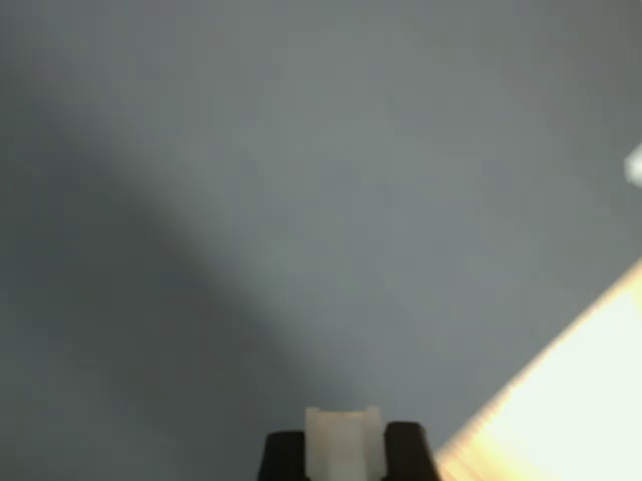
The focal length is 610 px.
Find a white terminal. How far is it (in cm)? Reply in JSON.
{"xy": [344, 441], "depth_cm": 9.8}
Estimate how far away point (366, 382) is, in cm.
25.1
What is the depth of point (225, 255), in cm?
23.7
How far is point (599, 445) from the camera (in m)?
0.264
